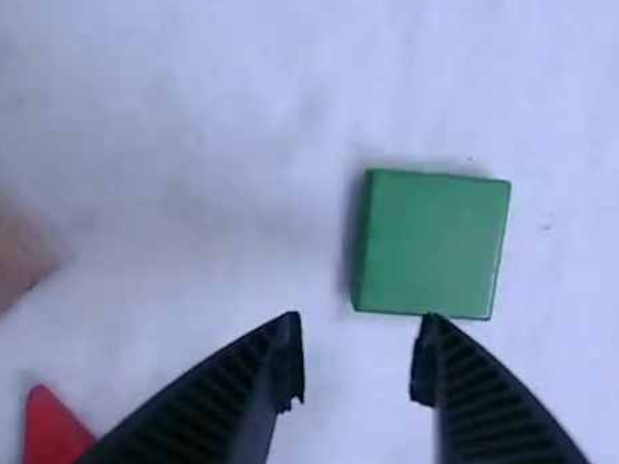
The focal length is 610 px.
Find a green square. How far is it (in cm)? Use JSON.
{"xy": [434, 243], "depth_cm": 14.5}
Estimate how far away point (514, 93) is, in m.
0.15
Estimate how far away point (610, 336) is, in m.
0.16
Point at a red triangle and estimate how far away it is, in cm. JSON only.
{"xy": [51, 439], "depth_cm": 15.2}
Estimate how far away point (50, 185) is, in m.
0.14
